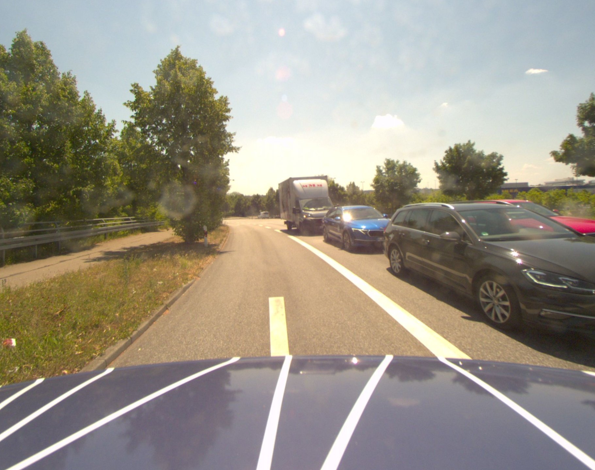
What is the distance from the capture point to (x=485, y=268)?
372cm

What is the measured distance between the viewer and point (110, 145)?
13.3 m

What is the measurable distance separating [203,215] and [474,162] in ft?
102

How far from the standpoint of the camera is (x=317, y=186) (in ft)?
55.9

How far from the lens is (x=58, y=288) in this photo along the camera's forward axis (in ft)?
19.3

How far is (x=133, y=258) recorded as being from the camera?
9.76 meters

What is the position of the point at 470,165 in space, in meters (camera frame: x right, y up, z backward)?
(18.64, 7.52, -32.11)

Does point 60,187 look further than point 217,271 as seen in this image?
Yes

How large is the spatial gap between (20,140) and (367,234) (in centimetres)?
1279

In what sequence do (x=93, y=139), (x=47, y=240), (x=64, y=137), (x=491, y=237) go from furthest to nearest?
1. (x=93, y=139)
2. (x=64, y=137)
3. (x=47, y=240)
4. (x=491, y=237)

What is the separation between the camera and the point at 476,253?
12.8 ft

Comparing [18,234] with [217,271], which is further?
[18,234]

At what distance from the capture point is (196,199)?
12.6 metres

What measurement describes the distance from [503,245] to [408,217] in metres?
1.65

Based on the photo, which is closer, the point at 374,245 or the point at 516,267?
the point at 516,267

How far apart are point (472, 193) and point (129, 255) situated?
36.3 meters

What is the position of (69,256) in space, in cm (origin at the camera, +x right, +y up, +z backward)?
(-840, -77, -1081)

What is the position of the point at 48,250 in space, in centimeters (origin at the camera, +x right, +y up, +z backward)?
(-893, -52, -1048)

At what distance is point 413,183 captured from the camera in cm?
4067

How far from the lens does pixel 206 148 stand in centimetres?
1212

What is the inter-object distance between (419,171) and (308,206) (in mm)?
30481

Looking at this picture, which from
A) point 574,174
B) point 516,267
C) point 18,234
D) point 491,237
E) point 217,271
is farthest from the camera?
point 574,174

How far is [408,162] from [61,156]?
40.4 metres
